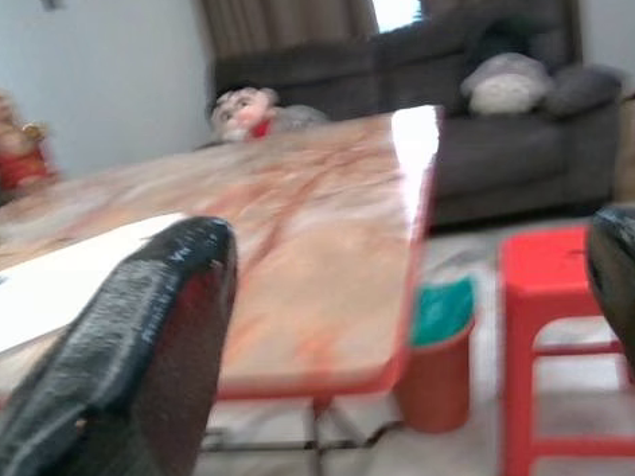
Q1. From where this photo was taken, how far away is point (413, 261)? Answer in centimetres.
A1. around 39.5cm

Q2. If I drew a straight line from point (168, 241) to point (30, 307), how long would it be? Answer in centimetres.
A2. around 41.9cm

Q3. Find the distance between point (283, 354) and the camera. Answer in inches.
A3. around 12.2in

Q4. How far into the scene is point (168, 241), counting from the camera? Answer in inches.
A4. around 3.1in

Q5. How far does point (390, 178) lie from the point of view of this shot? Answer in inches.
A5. around 24.2in

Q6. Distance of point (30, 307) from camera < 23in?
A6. yes

